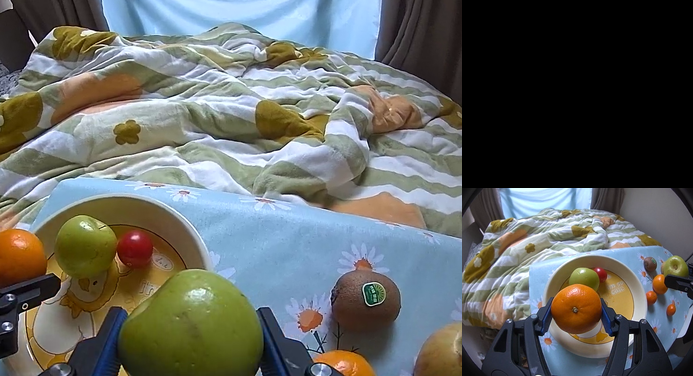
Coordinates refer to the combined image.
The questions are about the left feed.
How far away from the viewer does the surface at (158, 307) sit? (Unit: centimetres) 8 cm
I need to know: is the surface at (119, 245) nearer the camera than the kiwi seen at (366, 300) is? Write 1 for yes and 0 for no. 0
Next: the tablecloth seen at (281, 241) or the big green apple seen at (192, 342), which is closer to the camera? the big green apple
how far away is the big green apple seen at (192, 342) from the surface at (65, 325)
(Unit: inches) 8 in
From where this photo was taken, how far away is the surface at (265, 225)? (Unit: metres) 0.28 m
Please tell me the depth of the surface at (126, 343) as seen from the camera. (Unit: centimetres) 8 cm
